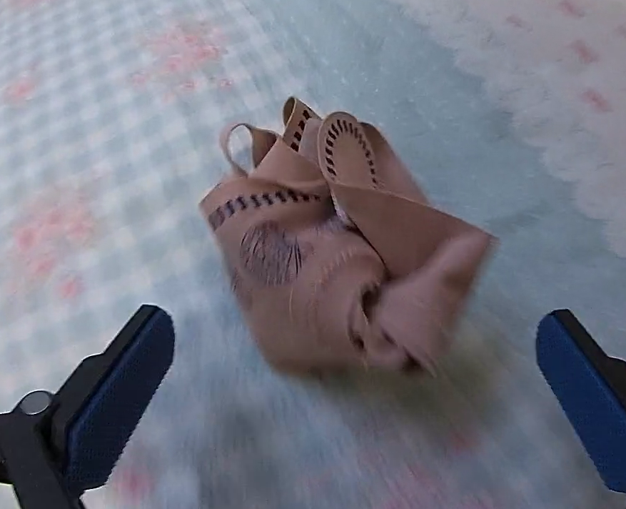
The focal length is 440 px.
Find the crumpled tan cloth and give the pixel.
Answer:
(335,250)

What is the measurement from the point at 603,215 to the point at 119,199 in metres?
0.178

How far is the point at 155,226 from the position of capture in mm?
142

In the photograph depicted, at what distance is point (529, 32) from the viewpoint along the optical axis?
6.80 inches

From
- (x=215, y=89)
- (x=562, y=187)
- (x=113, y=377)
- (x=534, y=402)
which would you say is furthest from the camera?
(x=215, y=89)

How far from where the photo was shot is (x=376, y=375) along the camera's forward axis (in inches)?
4.85

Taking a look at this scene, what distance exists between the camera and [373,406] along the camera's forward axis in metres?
0.120

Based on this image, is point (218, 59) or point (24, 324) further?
point (218, 59)

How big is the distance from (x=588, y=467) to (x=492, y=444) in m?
0.036

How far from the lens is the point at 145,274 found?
136 millimetres

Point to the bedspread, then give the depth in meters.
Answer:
(0, 121), 0.165 meters

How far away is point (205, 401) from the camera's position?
0.122m

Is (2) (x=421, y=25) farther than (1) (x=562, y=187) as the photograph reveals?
Yes

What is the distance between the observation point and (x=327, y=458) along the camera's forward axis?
0.378 feet

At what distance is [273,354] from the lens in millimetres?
119

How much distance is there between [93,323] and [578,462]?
0.159 m

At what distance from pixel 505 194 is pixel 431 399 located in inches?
2.95

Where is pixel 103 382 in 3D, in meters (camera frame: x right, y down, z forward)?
(-0.043, 0.027, 0.080)

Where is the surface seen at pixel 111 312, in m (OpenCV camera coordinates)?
(-0.065, 0.020, 0.131)
